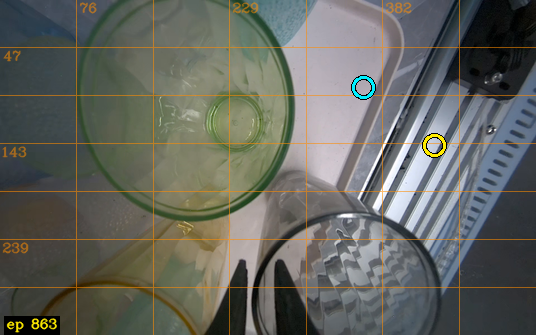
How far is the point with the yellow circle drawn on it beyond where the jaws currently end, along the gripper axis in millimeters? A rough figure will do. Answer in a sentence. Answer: The gripper's remaining advance to be level with the point with the yellow circle drawn on it is 137 mm.
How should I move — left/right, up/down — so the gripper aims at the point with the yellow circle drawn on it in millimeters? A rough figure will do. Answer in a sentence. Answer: Pointing the fingers straight at the point with the yellow circle drawn on it calls for a shift of 201 mm right and 10 mm up.
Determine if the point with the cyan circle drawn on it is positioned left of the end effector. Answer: No.
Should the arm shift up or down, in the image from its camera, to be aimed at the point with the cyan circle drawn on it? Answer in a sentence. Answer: In the camera picture, the vertical way to aim at the point with the cyan circle drawn on it is up.
